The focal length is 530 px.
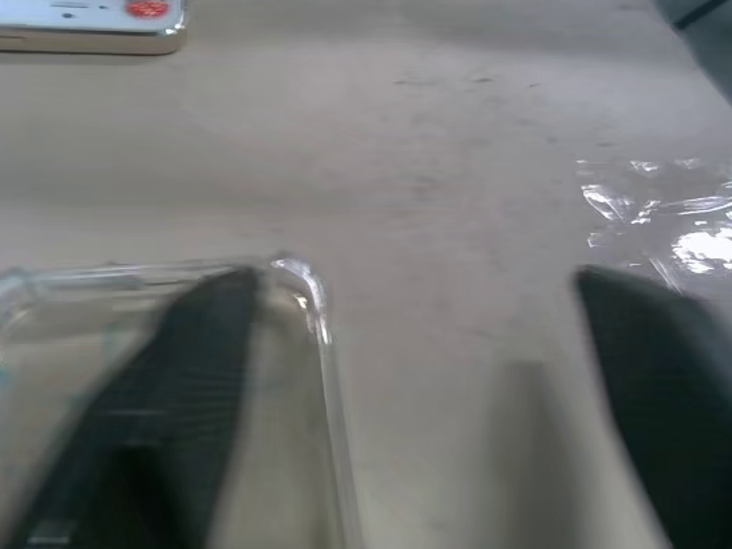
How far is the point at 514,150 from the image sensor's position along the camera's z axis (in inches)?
5.39

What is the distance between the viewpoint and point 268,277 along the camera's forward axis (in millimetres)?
105

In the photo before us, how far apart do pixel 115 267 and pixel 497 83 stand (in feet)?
0.372

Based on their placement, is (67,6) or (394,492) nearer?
(394,492)

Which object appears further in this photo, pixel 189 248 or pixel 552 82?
pixel 552 82

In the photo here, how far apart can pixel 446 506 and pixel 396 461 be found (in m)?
0.011

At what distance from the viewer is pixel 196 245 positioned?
0.107 meters

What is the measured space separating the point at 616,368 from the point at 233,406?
6.5cm

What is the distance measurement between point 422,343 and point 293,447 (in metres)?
0.031

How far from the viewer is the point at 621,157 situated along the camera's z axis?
0.141 m

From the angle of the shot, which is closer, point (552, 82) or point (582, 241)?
point (582, 241)

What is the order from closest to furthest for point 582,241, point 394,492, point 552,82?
point 394,492 < point 582,241 < point 552,82

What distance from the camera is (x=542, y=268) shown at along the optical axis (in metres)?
0.116

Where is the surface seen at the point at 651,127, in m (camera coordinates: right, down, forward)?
(0.082, -0.042, 0.150)

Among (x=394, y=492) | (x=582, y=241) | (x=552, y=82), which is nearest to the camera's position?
(x=394, y=492)

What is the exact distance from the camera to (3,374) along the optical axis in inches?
3.51

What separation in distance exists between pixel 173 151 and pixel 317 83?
0.044m

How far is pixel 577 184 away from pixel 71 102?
0.126 m

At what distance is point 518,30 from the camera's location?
16.8 cm

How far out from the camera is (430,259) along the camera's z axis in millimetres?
114

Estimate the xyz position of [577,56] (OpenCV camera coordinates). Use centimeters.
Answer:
(6.7, -6.9, 16.4)

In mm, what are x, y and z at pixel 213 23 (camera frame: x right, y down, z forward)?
(-43, -71, 147)

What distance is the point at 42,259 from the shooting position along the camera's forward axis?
100 millimetres
